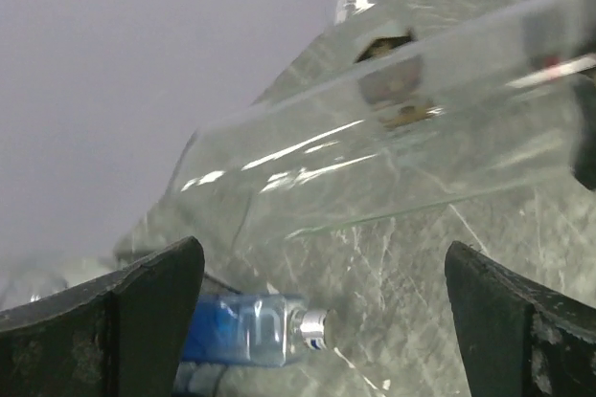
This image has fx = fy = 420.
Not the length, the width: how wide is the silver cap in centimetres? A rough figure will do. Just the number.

3

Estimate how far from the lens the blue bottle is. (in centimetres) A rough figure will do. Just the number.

36

